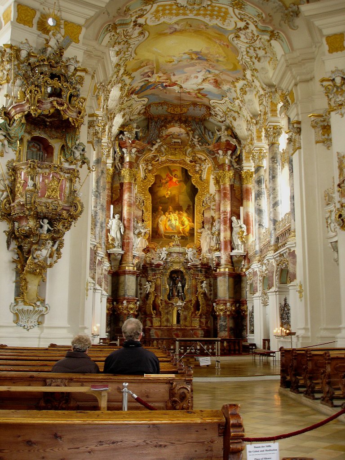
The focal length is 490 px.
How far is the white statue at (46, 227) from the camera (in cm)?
922.7
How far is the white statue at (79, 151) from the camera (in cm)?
989.8
